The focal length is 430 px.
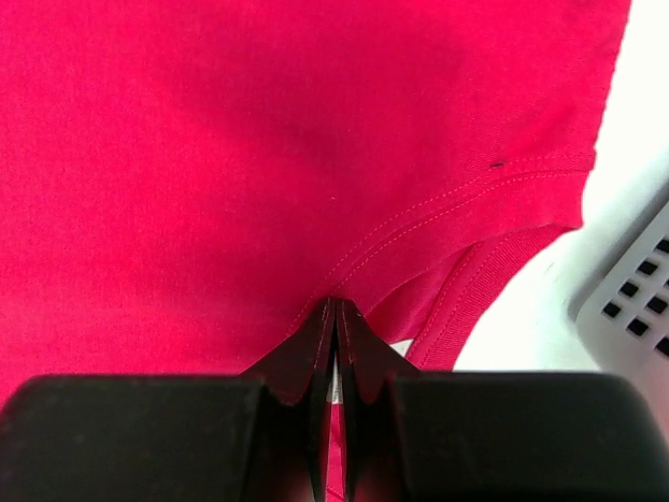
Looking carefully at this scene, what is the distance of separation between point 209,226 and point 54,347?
0.197ft

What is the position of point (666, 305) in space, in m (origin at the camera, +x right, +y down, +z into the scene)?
(0.121, 0.020, 0.152)

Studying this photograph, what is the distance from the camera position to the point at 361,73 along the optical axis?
4.86 inches

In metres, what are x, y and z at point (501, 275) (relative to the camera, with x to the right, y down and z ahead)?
(0.066, 0.010, 0.166)

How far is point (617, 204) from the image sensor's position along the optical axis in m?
0.171

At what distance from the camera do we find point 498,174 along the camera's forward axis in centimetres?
14.7

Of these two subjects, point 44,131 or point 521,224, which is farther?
point 521,224

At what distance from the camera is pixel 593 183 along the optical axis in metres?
0.162

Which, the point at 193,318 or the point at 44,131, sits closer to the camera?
the point at 44,131

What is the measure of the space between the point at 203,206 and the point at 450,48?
0.088m

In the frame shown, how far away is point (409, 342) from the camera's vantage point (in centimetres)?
16.9

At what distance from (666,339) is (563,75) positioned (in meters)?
0.098

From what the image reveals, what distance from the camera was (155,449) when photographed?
3.1cm

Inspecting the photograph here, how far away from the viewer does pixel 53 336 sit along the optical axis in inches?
5.00

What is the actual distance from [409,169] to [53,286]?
4.51 inches

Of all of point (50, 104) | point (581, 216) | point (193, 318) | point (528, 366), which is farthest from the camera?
point (528, 366)

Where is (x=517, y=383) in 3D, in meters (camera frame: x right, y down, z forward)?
(0.014, 0.010, 0.033)

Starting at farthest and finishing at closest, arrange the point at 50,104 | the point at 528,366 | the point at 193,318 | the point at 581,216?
the point at 528,366 → the point at 581,216 → the point at 193,318 → the point at 50,104

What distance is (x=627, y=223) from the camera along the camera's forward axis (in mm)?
177

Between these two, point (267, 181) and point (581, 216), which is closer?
point (267, 181)

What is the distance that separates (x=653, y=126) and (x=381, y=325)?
0.128m

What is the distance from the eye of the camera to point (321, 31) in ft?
0.379

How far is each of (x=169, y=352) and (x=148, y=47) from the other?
0.091 m
